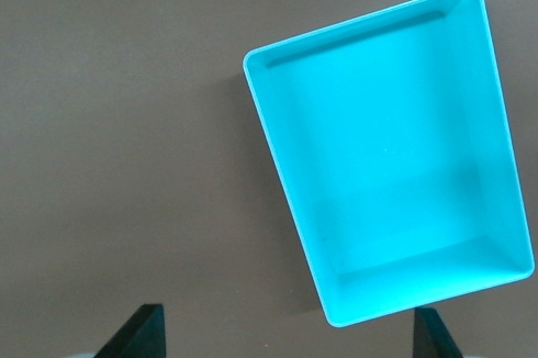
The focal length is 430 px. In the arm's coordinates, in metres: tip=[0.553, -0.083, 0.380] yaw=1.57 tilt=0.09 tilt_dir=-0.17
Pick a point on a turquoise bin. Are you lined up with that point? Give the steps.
Turquoise bin: at (396, 172)
Going straight down, the gripper lands at: (314, 147)
Error right in the image: about 0.105 m
Error up in the image: about -0.034 m
Image right, in the arm's axes = (cos(yaw), sin(yaw)) = (cos(1.57), sin(1.57)) = (0.001, 1.000)
Image up, in the arm's axes = (-sin(yaw), cos(yaw)) = (-1.000, 0.001)
Move = error right * image right + error up * image up = 0.105 * (0.001, 1.000) + (-0.034) * (-1.000, 0.001) = (0.034, 0.105) m
Goal = tip + move = (0.553, -0.083) + (0.034, 0.105) = (0.587, 0.022) m
Distance to move = sqrt(0.034^2 + 0.105^2) = 0.110 m
Lined up (within 0.02 m)? 0.110 >= 0.02, so no
